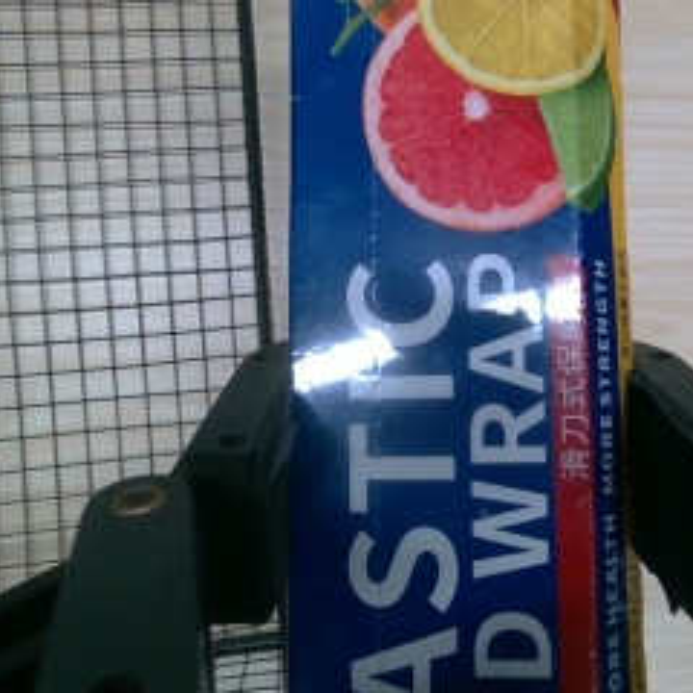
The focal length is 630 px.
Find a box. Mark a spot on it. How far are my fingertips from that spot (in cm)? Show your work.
Where the fingertips would meet: pixel (446, 388), depth ≈ 11.4 cm
Box: pixel (463, 567), depth ≈ 8.0 cm
Forward = object depth - fingertip depth = 8.0 - 11.4 = -3.4 cm
Right of the fingertips ≈ -0.1 cm
Down from the fingertips ≈ 2.1 cm
Distance = √(forward² + right² + down²) = √((-3.4)² + (-0.1)² + 2.1²) = 4.0 cm
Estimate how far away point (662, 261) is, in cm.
29.9
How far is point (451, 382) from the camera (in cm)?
8.3
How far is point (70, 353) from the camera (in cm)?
26.4
